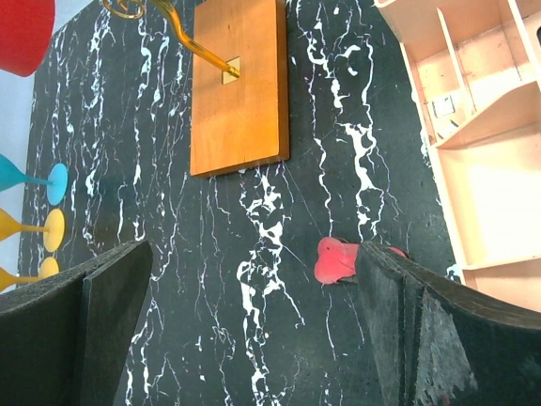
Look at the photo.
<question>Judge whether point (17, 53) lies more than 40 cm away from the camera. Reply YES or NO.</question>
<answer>NO</answer>
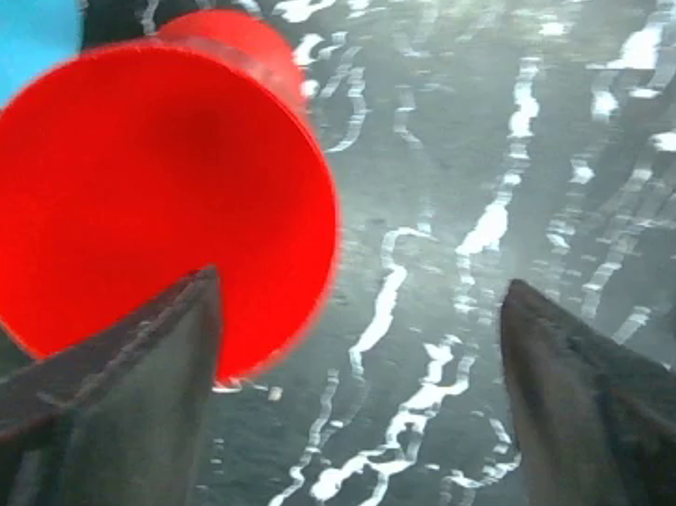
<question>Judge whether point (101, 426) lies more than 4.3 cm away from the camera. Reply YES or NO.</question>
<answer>YES</answer>
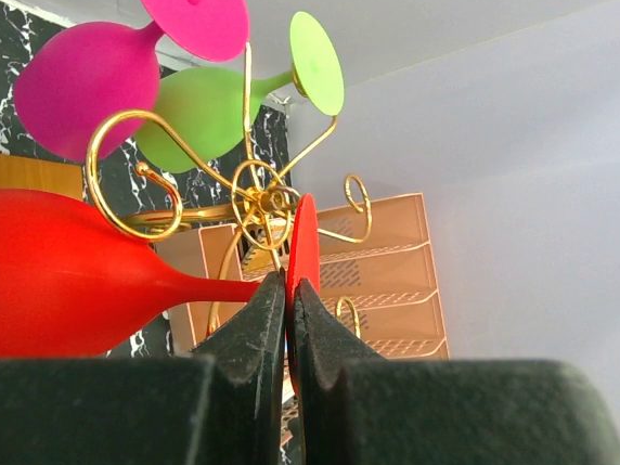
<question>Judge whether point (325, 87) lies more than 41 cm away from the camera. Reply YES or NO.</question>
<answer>NO</answer>
